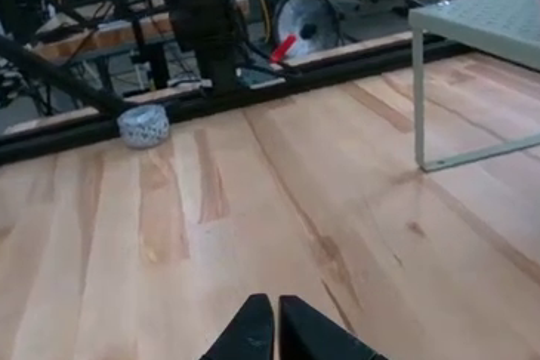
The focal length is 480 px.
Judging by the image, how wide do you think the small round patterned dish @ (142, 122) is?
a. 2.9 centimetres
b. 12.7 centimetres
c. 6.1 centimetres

c. 6.1 centimetres

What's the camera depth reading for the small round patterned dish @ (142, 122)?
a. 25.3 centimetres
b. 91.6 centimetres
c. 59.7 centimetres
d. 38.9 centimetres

c. 59.7 centimetres

